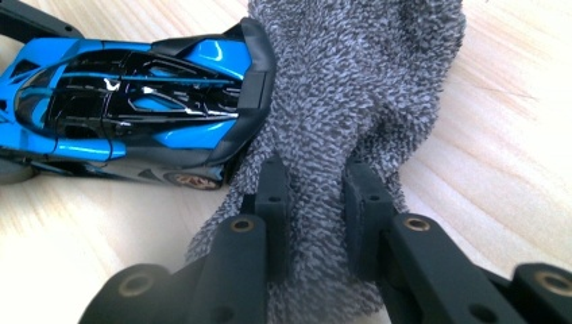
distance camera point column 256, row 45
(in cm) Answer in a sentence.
Seen from the camera, point column 256, row 45 lies at a depth of 11.8 cm.
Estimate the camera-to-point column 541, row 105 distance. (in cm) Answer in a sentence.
From the lens, point column 541, row 105 is about 12.9 cm away.
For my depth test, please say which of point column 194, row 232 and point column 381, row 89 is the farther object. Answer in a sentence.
Of point column 194, row 232 and point column 381, row 89, the camera is farther from point column 194, row 232.
